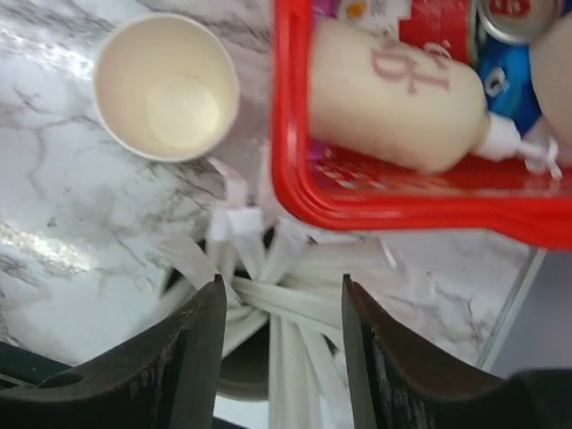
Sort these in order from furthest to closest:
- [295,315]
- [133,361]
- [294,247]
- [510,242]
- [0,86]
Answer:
[510,242]
[0,86]
[295,315]
[294,247]
[133,361]

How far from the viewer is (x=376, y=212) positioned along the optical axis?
17.3cm

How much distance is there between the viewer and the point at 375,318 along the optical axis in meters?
0.10

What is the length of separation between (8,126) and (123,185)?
0.10 metres

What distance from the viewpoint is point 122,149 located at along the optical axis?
0.39 m

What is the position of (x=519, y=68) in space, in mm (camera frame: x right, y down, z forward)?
(162, -101, 313)

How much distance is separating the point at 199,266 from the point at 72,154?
0.22m

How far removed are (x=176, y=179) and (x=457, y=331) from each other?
30.5cm

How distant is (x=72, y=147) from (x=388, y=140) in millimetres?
257

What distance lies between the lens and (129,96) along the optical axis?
0.34 meters

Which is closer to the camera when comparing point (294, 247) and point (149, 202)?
point (294, 247)

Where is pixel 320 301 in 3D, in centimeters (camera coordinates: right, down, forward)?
(2.0, 5.0, 26.2)

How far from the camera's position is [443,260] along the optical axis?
0.44m

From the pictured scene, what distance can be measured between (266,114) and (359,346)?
322 millimetres

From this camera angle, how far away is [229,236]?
0.19 m

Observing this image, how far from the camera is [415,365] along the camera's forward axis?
0.08 meters

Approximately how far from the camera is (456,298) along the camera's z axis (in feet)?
1.45

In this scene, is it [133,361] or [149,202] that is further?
[149,202]

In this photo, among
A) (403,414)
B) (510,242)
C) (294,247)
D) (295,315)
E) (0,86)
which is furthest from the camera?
(510,242)

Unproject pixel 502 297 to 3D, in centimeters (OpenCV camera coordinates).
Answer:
(21.7, 8.3, 45.1)

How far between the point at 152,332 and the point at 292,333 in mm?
186

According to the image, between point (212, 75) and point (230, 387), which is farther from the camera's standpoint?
point (212, 75)

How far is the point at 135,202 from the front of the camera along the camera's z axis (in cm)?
39.4
